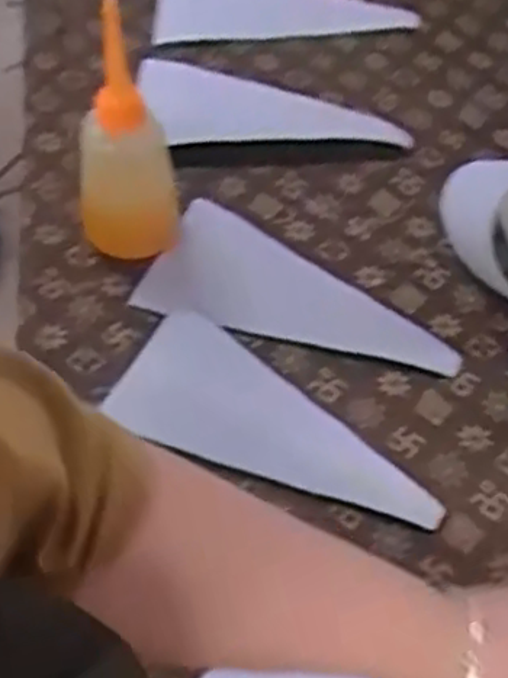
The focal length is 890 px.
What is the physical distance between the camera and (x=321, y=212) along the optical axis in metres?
0.695

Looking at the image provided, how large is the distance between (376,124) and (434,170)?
0.062 meters

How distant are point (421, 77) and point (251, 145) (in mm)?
174

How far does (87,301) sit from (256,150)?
186 mm

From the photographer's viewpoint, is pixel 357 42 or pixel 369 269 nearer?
pixel 369 269

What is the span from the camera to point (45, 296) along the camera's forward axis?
646mm

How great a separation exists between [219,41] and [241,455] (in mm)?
389

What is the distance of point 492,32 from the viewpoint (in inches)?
31.97

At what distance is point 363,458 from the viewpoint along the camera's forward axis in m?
0.564

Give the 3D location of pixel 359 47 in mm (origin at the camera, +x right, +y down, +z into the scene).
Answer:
(91, -251, 800)

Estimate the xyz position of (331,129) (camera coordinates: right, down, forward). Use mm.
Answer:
(62, -165, 729)

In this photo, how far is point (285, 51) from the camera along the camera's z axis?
77.5cm

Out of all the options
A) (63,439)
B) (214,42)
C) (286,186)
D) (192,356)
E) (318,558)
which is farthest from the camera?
(214,42)

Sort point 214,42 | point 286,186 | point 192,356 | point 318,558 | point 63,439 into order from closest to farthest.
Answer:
point 63,439 → point 318,558 → point 192,356 → point 286,186 → point 214,42

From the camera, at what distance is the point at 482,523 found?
56.5 cm

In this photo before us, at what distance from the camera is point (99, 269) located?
2.150ft

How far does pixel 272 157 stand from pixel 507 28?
26.4cm

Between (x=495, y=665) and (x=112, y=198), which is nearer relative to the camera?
(x=495, y=665)

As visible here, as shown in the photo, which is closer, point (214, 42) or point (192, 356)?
point (192, 356)

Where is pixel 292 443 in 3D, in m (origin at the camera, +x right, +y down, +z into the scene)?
(0.025, 0.068, 0.572)

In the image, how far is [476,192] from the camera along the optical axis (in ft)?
2.123

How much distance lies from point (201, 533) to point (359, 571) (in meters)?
0.080

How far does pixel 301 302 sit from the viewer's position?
2.048ft
